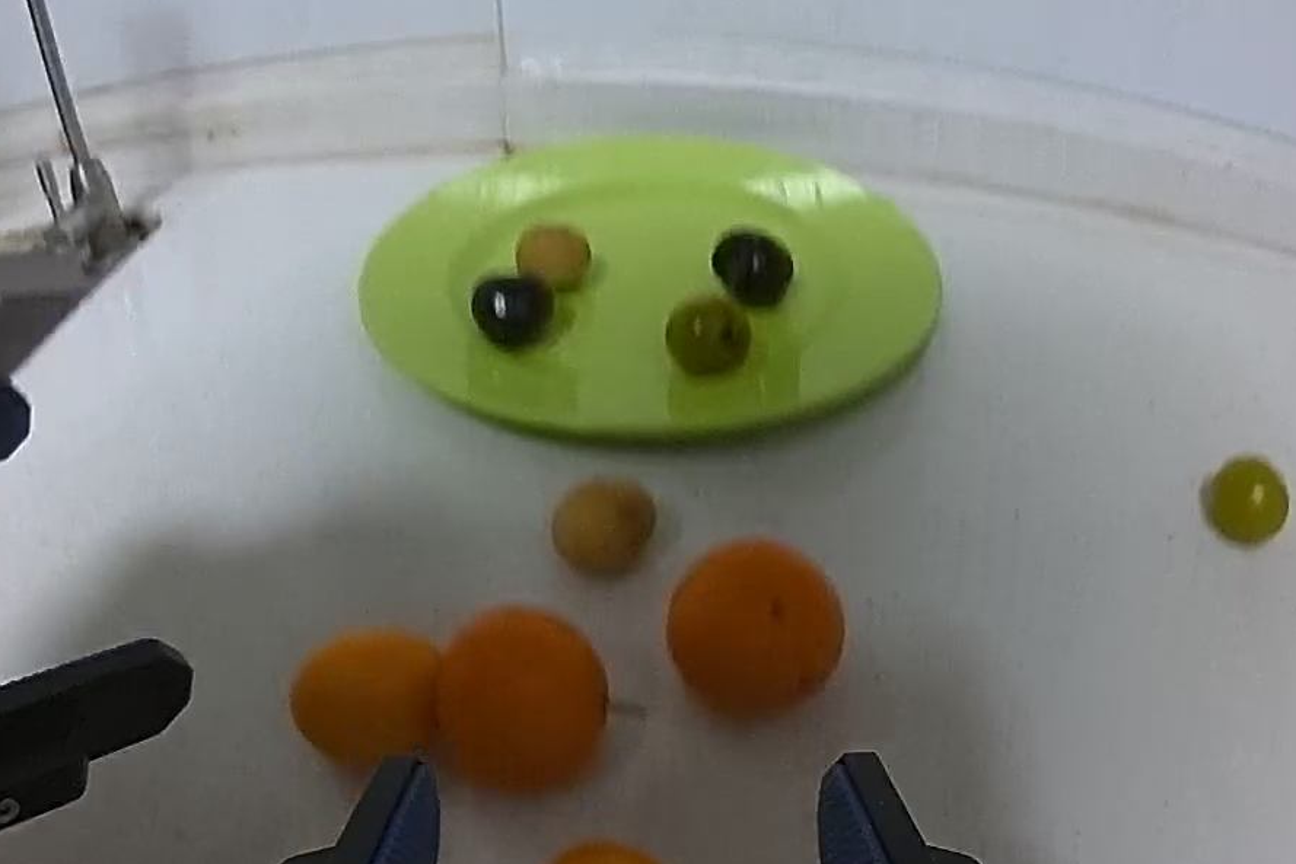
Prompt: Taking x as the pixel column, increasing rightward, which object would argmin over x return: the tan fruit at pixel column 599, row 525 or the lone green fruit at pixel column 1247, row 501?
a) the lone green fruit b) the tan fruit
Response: b

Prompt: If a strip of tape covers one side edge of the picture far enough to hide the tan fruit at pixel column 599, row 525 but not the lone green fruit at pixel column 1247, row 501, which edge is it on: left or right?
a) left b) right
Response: a

